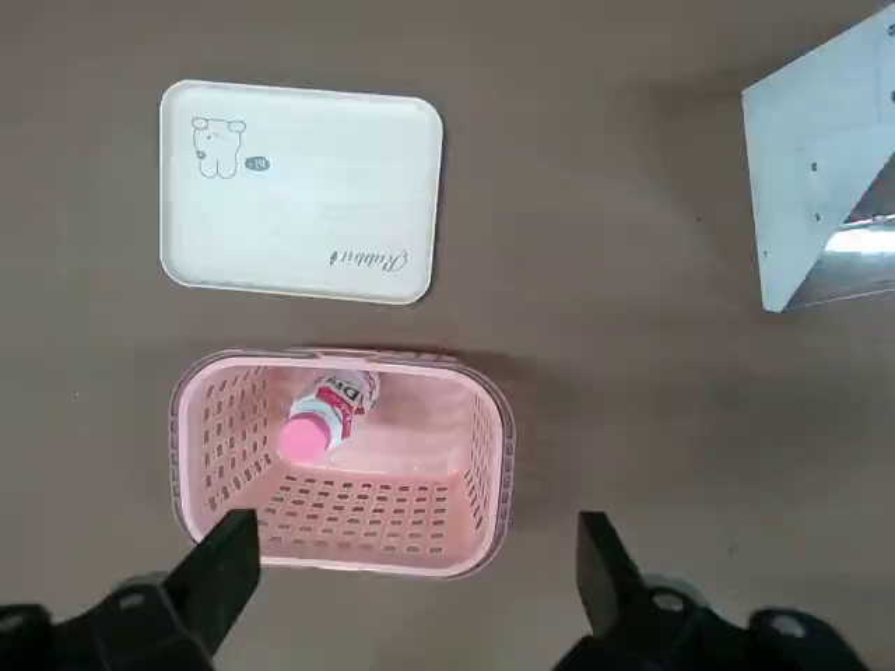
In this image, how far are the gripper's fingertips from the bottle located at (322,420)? approx 306 millimetres
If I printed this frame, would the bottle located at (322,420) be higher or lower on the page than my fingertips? higher
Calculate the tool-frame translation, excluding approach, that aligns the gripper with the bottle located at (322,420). 101 millimetres to the left, 49 millimetres down
